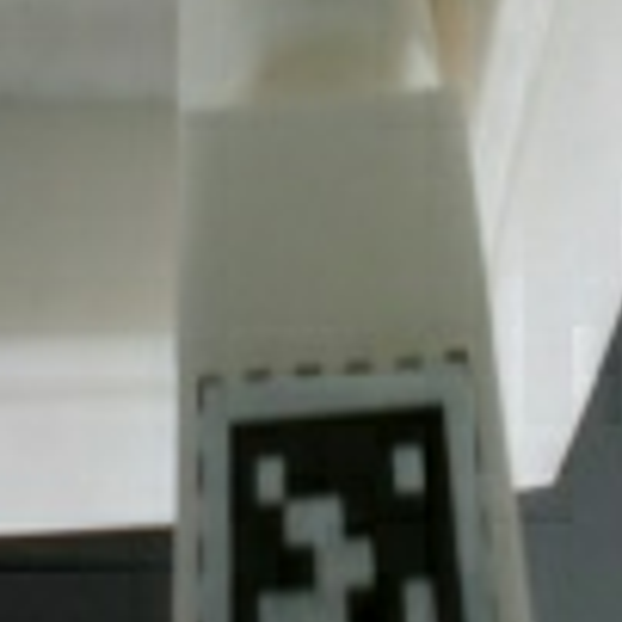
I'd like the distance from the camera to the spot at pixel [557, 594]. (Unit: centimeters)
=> About 24.3 cm from the camera.
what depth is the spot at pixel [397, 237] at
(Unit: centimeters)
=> Approximately 9.7 cm.
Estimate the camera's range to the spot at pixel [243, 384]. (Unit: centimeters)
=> That's 9.2 cm.
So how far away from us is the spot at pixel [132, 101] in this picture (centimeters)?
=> Somewhere near 14.7 cm.
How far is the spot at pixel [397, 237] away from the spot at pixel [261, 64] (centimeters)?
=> About 2.1 cm, straight-line.
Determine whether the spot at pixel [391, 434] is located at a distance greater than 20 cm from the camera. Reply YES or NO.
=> NO.
